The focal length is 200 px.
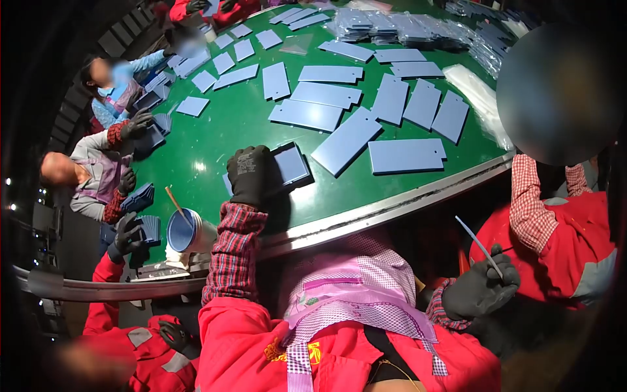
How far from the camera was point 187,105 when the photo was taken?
0.624 metres

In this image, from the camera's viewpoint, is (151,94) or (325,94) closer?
(325,94)

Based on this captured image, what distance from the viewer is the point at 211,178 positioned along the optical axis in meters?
0.498

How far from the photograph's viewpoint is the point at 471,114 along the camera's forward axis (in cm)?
41.3

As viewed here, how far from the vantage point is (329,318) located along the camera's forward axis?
0.743ft

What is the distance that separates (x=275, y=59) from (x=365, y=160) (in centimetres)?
53.1

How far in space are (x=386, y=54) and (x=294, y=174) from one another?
521 millimetres

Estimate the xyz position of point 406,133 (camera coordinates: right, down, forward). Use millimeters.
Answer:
(218, -149, 434)

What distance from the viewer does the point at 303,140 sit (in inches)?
18.50

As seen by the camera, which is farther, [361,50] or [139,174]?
[139,174]

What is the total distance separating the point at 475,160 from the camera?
1.248 feet

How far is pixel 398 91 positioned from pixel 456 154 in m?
0.227

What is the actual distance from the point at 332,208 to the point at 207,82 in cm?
73.1

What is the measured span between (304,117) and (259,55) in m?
0.438

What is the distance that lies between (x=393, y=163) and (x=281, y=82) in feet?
1.354

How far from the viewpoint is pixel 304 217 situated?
422 mm

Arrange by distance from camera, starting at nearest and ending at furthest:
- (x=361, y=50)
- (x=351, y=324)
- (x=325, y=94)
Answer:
(x=351, y=324)
(x=325, y=94)
(x=361, y=50)

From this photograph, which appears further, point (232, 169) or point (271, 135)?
point (271, 135)

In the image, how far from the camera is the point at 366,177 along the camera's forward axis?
418 millimetres

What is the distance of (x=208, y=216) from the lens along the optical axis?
465 millimetres

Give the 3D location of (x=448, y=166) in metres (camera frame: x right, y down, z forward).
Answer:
(0.310, -0.068, 0.392)

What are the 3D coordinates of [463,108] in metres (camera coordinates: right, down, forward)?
(0.416, -0.247, 0.416)

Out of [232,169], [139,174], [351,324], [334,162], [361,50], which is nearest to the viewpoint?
[351,324]
